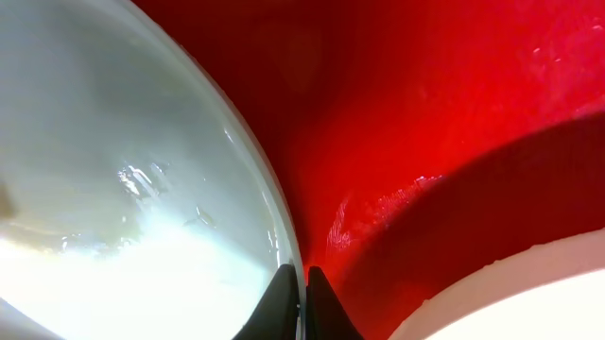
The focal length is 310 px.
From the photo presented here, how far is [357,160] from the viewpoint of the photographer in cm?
8.7

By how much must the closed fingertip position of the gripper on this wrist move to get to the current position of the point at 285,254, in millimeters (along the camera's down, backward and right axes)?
(-7, -5, -5)

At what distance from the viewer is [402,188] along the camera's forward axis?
0.290 ft

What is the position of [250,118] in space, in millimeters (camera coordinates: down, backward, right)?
(-14, -86, -14)

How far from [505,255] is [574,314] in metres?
0.027

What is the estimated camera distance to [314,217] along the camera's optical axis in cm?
9.8

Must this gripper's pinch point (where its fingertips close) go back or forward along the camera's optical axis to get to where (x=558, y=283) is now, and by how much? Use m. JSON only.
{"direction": "back", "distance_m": 0.019}

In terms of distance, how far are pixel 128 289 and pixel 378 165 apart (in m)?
0.108

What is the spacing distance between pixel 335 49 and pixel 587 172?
72 mm

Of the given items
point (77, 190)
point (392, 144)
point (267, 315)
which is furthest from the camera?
point (77, 190)

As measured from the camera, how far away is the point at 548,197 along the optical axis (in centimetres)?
8.3

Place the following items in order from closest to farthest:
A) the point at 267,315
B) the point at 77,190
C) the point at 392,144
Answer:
the point at 267,315 → the point at 392,144 → the point at 77,190

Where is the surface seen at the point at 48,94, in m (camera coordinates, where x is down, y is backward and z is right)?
(-0.022, -0.091, -0.075)

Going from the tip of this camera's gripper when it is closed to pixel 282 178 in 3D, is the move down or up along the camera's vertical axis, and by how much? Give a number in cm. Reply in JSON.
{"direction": "up", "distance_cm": 3.2}

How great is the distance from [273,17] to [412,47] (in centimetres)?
3.4

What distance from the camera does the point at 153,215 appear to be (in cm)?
10.3

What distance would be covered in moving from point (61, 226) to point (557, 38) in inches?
6.28

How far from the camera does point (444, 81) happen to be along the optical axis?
0.245 feet

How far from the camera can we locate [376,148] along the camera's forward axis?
0.085m

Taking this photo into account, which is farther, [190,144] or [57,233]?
[57,233]

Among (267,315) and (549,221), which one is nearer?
(267,315)

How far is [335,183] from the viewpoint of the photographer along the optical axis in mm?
91

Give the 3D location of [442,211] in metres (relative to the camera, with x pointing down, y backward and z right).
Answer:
(0.012, -0.090, 0.042)

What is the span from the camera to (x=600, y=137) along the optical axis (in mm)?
74

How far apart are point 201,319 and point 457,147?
0.360ft

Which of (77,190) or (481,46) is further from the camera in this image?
(77,190)

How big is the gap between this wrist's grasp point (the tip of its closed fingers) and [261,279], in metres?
0.018
